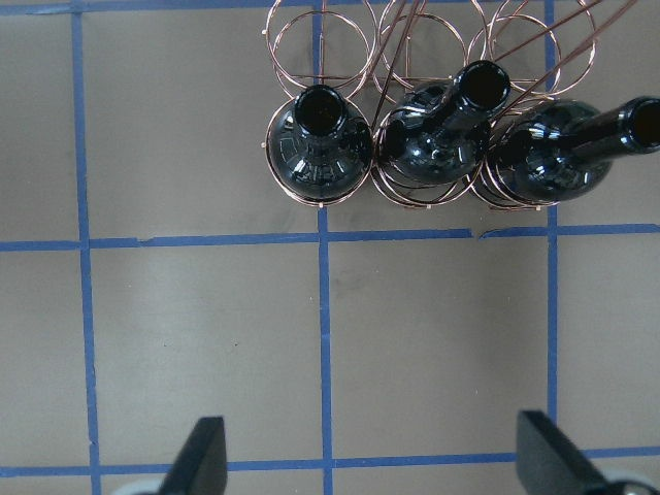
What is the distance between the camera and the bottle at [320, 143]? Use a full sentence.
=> Judging by eye, the bottle at [320, 143] is 24.5 centimetres from the camera.
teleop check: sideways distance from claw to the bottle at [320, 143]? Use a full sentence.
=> Lining my fingers up with the bottle at [320, 143] takes a sideways move of 1.9 centimetres to the left.
